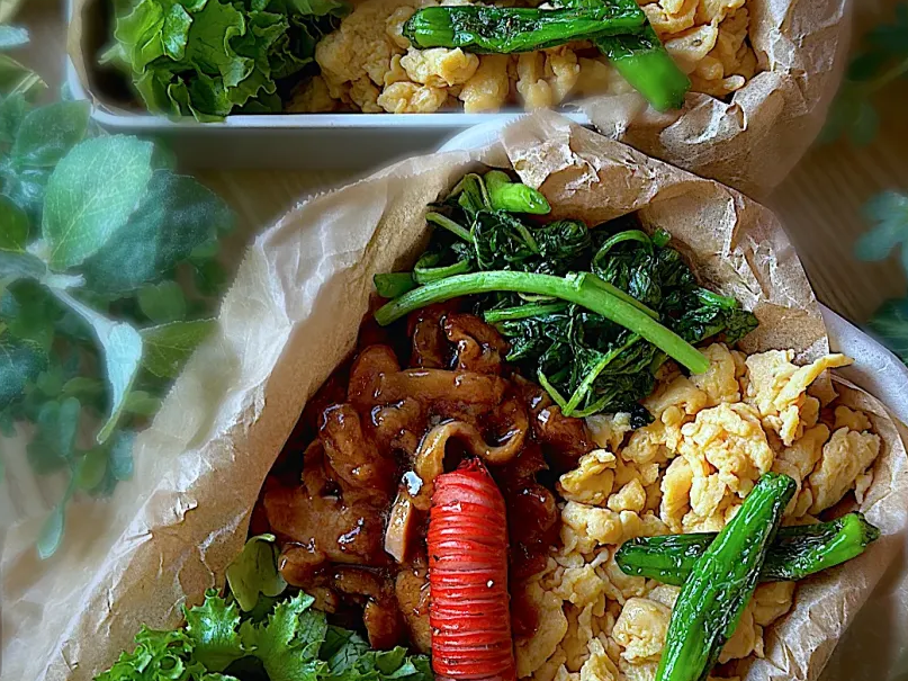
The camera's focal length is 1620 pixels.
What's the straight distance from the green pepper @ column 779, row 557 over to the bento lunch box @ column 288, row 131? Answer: 15.9 centimetres
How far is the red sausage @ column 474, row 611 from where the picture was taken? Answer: 35.4 centimetres
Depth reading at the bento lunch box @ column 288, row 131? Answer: 40.6 centimetres
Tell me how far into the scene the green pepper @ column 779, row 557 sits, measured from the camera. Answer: 37.0 centimetres
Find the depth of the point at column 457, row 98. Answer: 40.7 centimetres
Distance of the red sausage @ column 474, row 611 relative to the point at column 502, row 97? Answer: 13.1 centimetres
